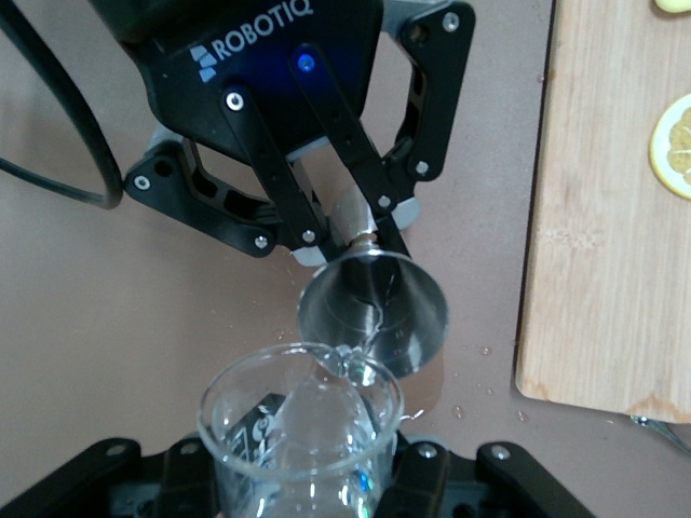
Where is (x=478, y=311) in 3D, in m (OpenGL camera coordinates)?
(0.081, -0.031, -0.259)

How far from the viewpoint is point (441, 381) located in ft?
0.859

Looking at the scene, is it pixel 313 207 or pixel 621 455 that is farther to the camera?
pixel 621 455

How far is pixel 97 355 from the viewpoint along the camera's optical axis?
12.49 inches

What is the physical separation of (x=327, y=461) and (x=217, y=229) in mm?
87

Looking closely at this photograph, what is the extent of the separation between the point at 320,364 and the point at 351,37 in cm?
10.2

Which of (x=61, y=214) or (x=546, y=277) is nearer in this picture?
(x=546, y=277)

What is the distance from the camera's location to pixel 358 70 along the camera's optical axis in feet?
0.408

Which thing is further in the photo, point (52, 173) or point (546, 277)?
point (52, 173)

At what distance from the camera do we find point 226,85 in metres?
0.121

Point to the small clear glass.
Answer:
(294,414)

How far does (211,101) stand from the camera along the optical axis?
0.124 m

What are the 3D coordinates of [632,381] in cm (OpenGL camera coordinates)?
(15.3, -6.5, -22.3)

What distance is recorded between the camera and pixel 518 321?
0.832 feet

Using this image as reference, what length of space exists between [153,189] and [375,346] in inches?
3.92

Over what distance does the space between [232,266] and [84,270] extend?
0.415 feet

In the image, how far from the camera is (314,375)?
0.142m

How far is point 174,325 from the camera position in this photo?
30.4 centimetres
